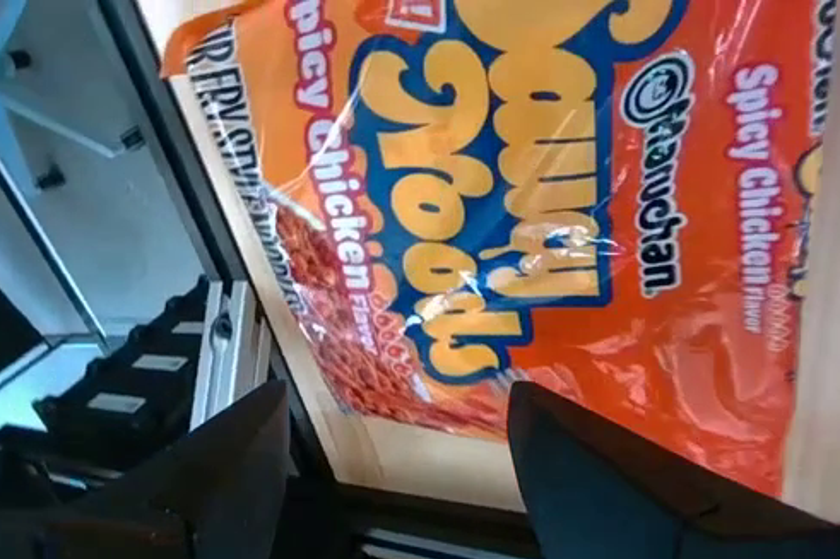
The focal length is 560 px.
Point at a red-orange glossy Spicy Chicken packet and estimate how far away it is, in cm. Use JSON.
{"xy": [550, 223], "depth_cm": 10.0}
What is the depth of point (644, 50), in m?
0.081
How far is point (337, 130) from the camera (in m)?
0.106
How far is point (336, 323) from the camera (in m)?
0.132
